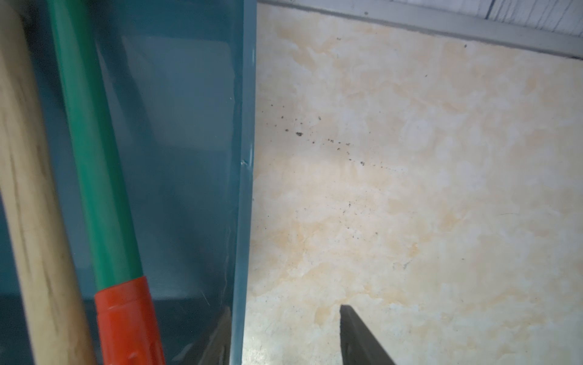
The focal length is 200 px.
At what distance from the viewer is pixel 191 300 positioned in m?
0.19

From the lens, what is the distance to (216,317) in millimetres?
84

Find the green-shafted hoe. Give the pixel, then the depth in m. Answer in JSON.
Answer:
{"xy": [91, 157], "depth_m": 0.122}

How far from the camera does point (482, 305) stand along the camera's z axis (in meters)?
0.22

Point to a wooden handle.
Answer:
(28, 189)

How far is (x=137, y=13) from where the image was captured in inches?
6.85

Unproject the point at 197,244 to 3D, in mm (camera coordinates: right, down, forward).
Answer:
(-82, 45, 187)

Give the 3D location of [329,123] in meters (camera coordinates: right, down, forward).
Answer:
(0.042, -0.063, 0.203)

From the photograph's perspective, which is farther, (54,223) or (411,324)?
(411,324)

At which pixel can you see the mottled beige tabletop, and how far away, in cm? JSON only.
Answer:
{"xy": [410, 189], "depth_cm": 21.2}

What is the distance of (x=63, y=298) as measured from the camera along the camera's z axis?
11.5 centimetres

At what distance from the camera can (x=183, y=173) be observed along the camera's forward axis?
0.18 meters

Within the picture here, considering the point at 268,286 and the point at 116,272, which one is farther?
the point at 268,286

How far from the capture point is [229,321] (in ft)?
0.28

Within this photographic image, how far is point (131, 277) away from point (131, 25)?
0.631 ft

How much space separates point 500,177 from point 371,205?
15.1 centimetres

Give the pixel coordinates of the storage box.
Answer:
(244, 142)

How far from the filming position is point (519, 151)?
0.23 m

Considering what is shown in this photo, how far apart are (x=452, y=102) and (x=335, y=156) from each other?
0.14m

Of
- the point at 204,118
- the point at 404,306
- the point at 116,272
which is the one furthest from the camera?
the point at 404,306

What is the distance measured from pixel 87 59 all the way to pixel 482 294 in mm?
396
